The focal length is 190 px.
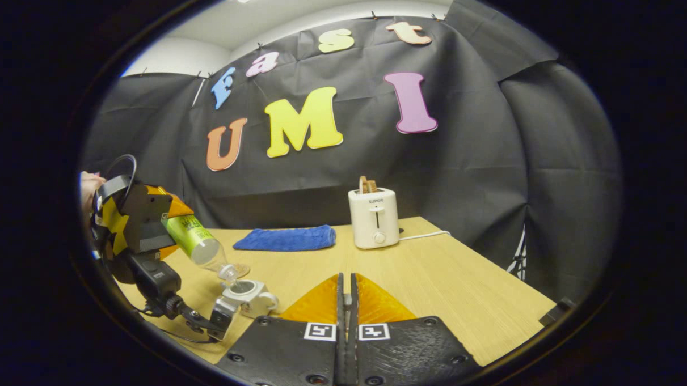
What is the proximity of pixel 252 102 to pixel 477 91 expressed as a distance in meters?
1.091

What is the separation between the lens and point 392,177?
0.656 metres

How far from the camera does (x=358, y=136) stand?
25.97 inches

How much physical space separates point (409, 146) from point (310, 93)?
0.518 meters

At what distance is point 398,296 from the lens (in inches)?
9.27

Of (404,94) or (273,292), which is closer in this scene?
(273,292)

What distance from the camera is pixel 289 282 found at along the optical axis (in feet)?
1.032

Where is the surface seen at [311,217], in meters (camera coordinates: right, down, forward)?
(-0.133, 0.116, 0.729)

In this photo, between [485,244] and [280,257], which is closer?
[280,257]

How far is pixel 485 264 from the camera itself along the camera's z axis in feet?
0.815

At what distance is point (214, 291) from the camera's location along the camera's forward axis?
0.247 metres

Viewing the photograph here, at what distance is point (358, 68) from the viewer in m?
0.642

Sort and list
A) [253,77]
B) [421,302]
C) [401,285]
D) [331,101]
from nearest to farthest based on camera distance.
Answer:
[421,302] < [401,285] < [331,101] < [253,77]

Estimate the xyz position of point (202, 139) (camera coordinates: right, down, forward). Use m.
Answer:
(-0.912, -0.390, 0.855)

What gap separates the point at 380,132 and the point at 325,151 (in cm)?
22.9

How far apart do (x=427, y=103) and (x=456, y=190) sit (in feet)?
1.280

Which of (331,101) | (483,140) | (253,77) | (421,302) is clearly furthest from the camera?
(253,77)

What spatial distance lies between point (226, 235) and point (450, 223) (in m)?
0.938

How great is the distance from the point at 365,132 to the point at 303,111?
30.7cm

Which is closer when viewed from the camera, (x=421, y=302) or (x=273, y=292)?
(x=421, y=302)

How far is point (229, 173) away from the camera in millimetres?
802

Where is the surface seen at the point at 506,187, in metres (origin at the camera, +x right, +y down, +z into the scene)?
(0.603, -0.024, 0.469)

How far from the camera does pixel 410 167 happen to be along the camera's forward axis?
63.3 centimetres
